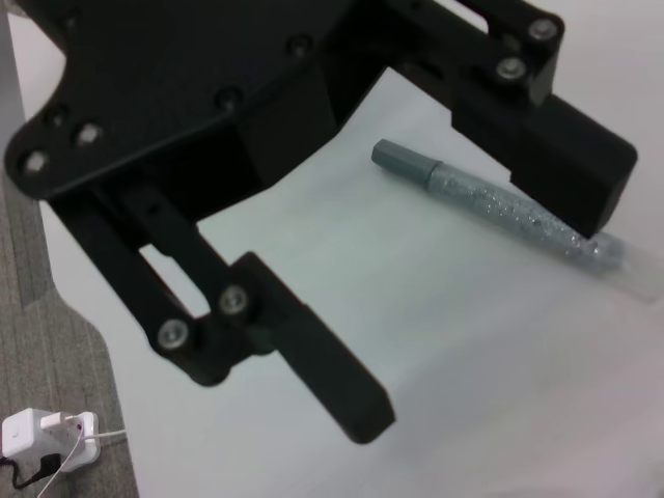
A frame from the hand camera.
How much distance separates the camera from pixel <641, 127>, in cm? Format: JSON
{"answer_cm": 25.1}

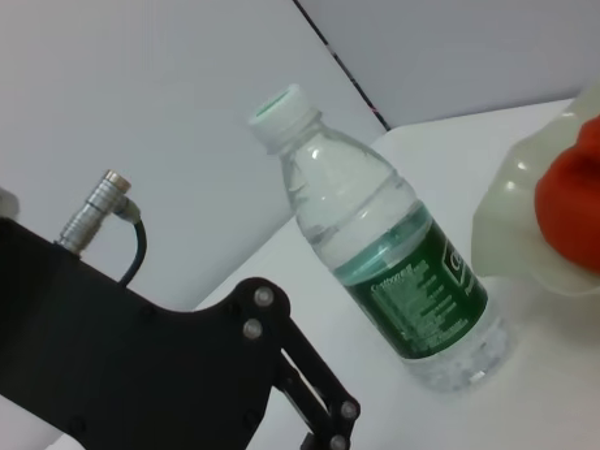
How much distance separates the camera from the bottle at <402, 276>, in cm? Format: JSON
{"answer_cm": 38.8}

